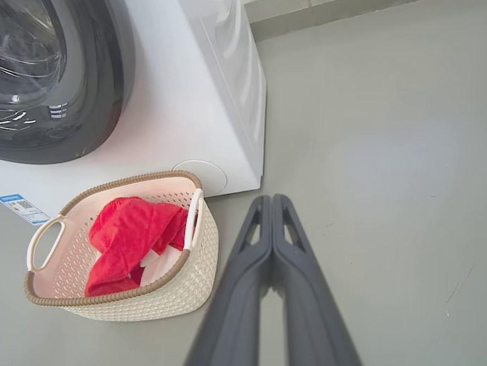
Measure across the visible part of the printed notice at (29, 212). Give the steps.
Physical span ≈ 9.9 cm
Endpoints: (6, 195), (43, 222)
Apparent span = sqrt((43 - 6)^2 + (222 - 195)^2) = 46 px
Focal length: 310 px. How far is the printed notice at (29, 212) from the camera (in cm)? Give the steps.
Depth = focal length * physical span / apparent span = 310 * 9.9 / 46 = 66.7 cm
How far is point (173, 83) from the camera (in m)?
0.434
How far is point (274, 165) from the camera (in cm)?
64.5
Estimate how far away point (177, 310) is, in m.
0.429
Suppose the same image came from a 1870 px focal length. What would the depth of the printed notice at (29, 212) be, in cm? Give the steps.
Depth = focal length * physical span / apparent span = 1870 * 9.9 / 46 = 402.5 cm
